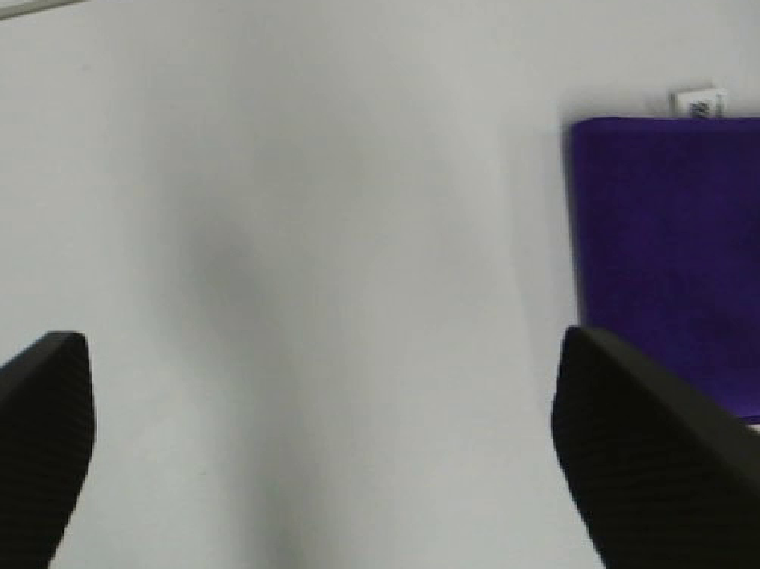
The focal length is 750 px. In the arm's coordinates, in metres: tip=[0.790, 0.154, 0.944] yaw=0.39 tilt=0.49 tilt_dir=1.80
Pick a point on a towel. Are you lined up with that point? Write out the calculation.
Towel: pixel (691, 251)
Where the gripper would land: (268, 311)
Gap right in the picture ≈ 0.200 m
Gap up in the picture ≈ 0.032 m
Picture right, in the arm's axes = (cos(yaw), sin(yaw)) = (cos(0.39), sin(0.39)) = (0.925, 0.380)
Picture up, in the arm's axes = (-sin(yaw), cos(yaw)) = (-0.380, 0.925)
Move = gap right · picture right + gap up · picture up = 0.200 · (0.925, 0.380) + 0.032 · (-0.380, 0.925) = (0.173, 0.106) m
Goal = tip + move = (0.790, 0.154) + (0.173, 0.106) = (0.963, 0.260) m
Distance to move = √(0.173² + 0.106²) = 0.203 m
Lined up (within 0.02 m)? 0.203 ≥ 0.02, so no
